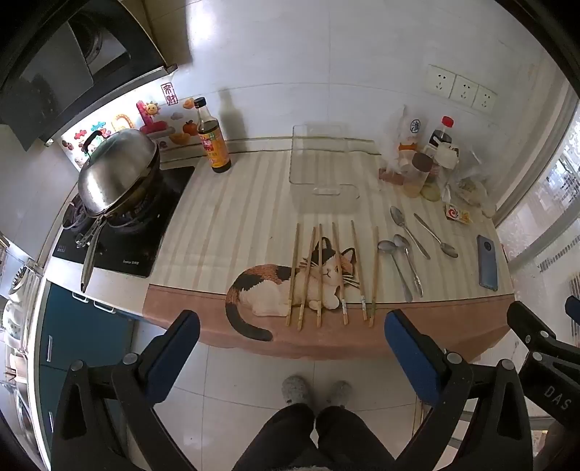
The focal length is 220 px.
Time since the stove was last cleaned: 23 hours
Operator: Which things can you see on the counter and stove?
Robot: Spoons, wooden sticks, bottles, a clear bin, a lidded wok
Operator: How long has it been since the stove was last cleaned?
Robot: It has been 23 hours since the stove was last cleaned.
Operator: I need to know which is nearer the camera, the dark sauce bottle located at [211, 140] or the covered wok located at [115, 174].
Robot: The covered wok.
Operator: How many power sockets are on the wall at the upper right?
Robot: There are three power sockets on the wall.
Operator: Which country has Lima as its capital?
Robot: Peru
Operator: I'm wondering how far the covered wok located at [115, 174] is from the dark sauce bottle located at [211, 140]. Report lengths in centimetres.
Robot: 27.0 cm.
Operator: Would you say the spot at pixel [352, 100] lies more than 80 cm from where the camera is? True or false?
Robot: False.
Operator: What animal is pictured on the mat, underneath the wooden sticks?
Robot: A cat
